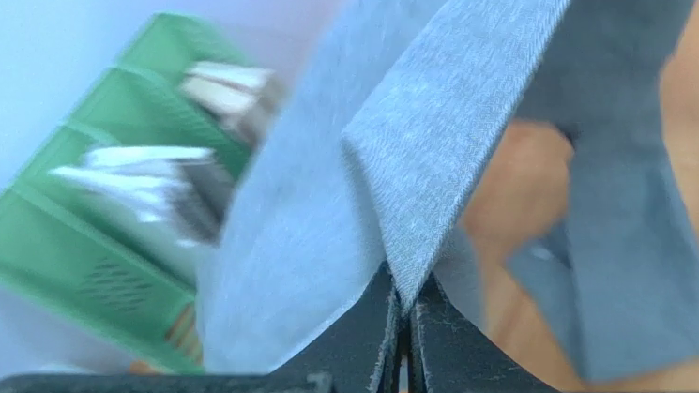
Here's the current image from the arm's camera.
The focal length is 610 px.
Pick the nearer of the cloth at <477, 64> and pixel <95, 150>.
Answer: The cloth at <477, 64>.
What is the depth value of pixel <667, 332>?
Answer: About 51.7cm.
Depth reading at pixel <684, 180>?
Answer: About 59.3cm.
